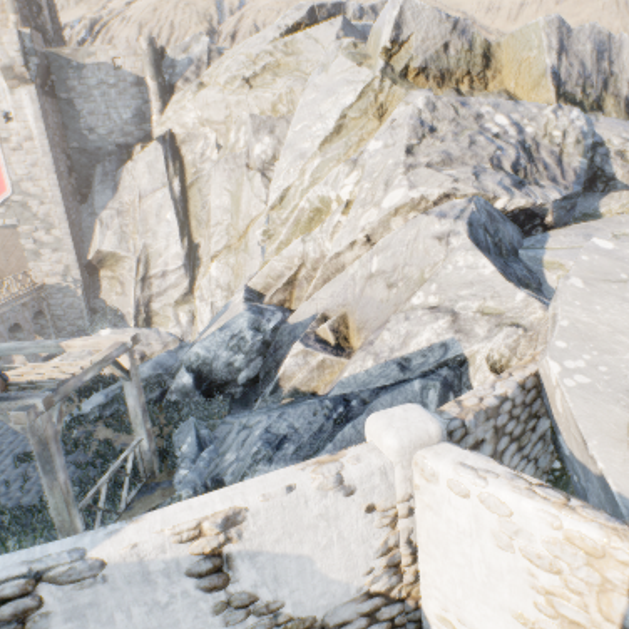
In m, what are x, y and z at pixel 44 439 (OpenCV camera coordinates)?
(-3.92, 1.84, 8.20)

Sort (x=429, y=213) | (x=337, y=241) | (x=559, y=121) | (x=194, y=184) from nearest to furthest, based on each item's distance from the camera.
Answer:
(x=429, y=213)
(x=337, y=241)
(x=559, y=121)
(x=194, y=184)

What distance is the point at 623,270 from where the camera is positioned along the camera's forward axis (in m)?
7.47

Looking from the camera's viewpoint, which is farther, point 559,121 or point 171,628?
point 559,121

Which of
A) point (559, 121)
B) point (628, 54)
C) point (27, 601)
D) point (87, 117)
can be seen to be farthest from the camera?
point (87, 117)

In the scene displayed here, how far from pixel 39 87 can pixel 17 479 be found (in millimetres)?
29379

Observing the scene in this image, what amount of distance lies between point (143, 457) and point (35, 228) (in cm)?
2909

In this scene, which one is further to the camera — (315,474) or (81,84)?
(81,84)

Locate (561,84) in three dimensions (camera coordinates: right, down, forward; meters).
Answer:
(10.10, -9.35, 21.13)

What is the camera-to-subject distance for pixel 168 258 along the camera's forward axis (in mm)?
33652

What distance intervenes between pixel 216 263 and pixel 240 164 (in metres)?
5.30

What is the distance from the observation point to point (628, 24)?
57943 millimetres

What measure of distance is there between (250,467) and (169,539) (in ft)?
10.6

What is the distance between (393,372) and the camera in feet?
31.7

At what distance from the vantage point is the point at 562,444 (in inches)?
269

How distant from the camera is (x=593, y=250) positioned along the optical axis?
8082mm

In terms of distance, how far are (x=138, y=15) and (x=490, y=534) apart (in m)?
82.1

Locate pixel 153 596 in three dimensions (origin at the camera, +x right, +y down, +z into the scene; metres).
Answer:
(-1.45, 2.58, 5.01)

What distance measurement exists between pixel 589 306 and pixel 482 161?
9.27m

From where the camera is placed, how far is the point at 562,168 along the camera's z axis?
16.8 meters

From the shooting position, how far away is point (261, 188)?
85.0 feet

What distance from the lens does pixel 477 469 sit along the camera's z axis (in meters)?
4.97
